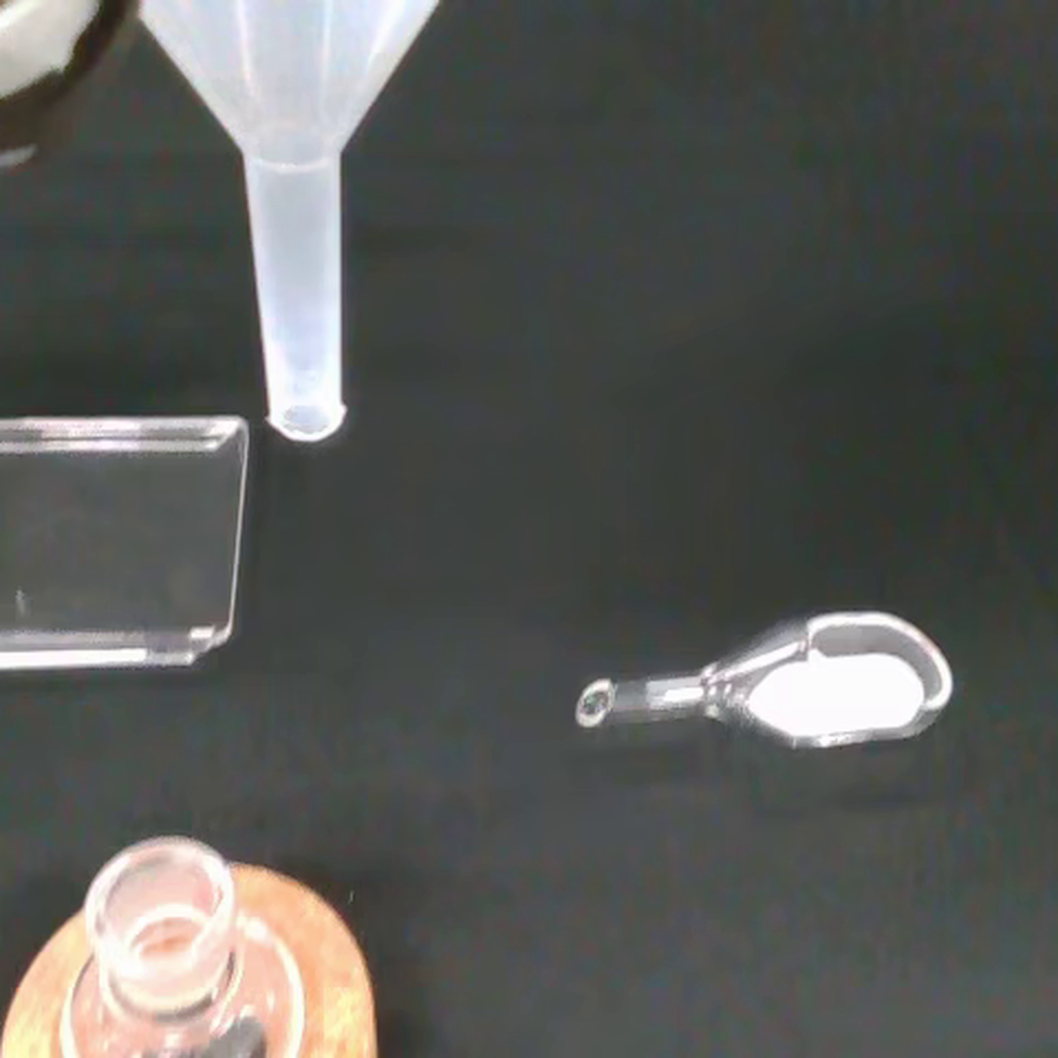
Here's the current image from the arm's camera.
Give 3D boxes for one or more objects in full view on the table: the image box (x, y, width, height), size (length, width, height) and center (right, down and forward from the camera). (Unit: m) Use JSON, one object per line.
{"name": "clear glass scoop", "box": [575, 613, 377, 134], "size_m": [0.108, 0.028, 0.027], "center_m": [0.067, 0.045, 0.384]}

